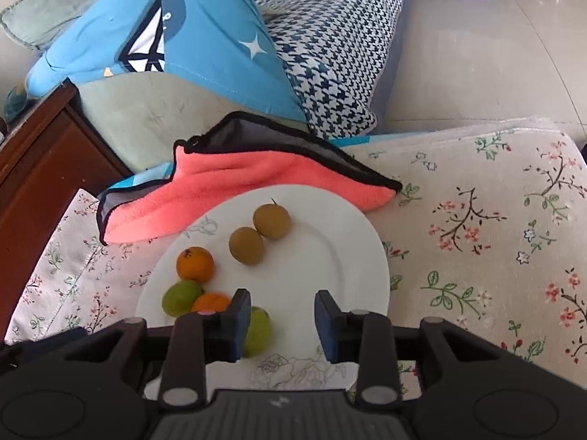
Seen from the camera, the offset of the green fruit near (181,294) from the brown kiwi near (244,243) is 2 inches to the left, 1 inch down and 0 inches back.
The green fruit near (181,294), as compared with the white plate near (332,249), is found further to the left in the image.
